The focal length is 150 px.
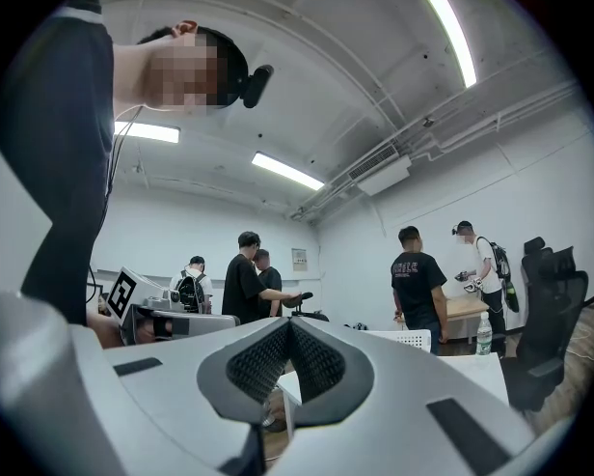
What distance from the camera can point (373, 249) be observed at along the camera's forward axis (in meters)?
2.856

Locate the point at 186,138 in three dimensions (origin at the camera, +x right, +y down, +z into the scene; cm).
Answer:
(-163.2, -151.9, 162.7)

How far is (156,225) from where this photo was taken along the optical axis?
75.18 inches

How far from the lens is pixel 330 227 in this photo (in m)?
3.910

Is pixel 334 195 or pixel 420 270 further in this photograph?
pixel 334 195

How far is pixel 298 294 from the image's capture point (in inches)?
47.71

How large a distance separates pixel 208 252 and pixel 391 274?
273.9 cm

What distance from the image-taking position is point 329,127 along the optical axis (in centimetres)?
202.3

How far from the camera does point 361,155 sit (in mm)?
2574

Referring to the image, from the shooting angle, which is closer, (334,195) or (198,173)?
(198,173)

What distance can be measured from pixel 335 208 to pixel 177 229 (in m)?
3.525

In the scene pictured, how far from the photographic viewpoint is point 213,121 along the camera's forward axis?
61.52 inches

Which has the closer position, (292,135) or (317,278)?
(292,135)

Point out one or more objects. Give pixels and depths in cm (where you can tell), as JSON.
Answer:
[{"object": "white basket", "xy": [409, 340], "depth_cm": 45.0}, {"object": "white table", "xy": [489, 369]}, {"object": "bottle", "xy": [484, 336]}, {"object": "black chair", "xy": [550, 305]}]

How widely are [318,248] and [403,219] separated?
2.299 m

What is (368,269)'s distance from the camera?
9.429 ft

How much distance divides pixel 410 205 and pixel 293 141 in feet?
7.840

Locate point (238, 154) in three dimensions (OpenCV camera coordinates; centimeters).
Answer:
(-95.0, -139.9, 213.5)
